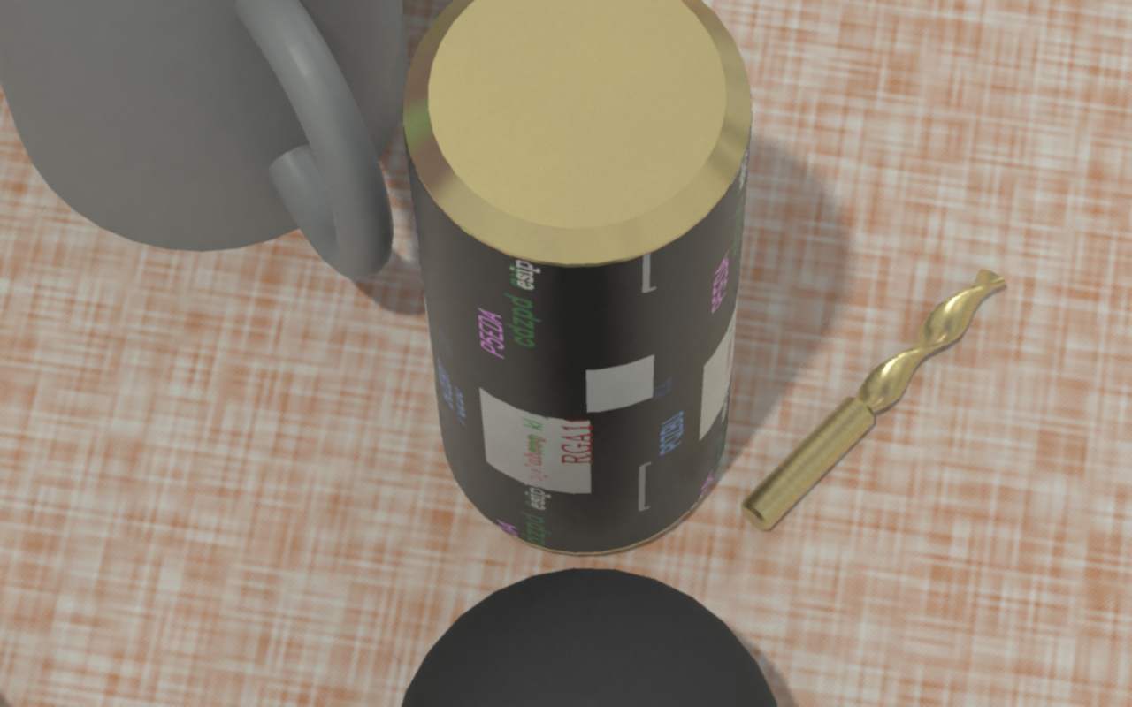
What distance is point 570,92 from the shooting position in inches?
20.27

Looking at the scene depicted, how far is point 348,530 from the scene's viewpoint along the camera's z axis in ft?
2.068

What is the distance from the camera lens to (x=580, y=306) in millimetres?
522

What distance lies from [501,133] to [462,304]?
38 millimetres

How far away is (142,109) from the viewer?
0.600 meters

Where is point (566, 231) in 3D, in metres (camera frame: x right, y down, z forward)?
(0.000, -0.018, 0.506)

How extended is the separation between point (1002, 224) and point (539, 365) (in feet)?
0.466

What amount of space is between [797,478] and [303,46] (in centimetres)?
12.9

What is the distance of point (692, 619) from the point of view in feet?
1.853

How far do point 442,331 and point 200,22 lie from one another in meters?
0.067

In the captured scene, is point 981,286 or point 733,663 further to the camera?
point 981,286

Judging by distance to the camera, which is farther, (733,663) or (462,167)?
(733,663)

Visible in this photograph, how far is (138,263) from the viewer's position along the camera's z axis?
652mm

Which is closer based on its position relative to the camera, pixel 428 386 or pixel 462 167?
pixel 462 167

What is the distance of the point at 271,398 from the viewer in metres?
0.641

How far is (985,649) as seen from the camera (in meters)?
0.620

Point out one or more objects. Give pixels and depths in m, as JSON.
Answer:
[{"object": "mug", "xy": [214, 117], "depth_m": 0.604}, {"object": "can", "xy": [580, 256], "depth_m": 0.507}]

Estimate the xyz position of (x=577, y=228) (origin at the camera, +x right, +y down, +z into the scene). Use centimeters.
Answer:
(0.2, -1.9, 50.6)
